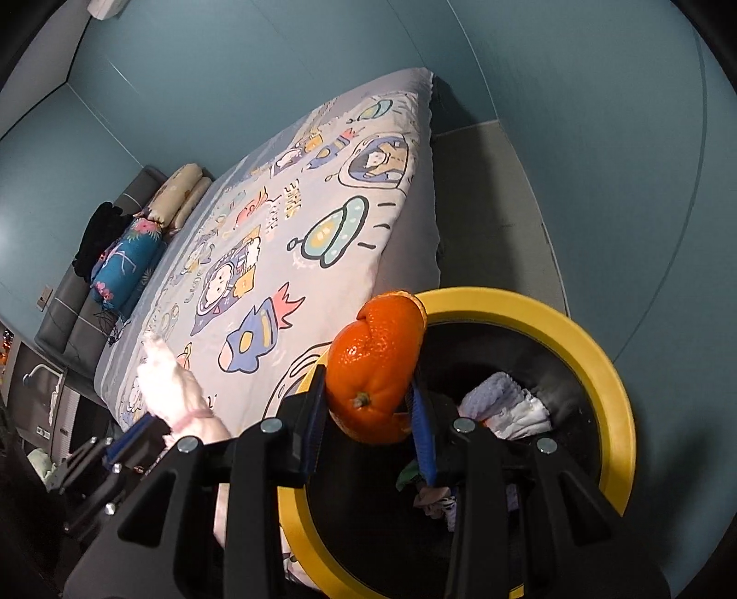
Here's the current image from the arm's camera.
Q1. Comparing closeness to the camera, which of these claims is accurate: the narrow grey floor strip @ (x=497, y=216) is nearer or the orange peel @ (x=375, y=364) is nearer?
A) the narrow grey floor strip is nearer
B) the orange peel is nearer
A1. B

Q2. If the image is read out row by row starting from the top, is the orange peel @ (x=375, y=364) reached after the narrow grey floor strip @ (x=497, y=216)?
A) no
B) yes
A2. B

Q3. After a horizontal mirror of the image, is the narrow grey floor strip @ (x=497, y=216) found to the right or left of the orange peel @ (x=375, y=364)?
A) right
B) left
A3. B

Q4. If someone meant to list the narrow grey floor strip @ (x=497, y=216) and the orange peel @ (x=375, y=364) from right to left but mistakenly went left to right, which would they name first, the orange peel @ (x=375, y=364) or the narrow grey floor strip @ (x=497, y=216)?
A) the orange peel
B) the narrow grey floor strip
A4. A

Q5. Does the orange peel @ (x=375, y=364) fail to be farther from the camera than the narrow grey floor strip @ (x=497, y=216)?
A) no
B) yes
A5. B

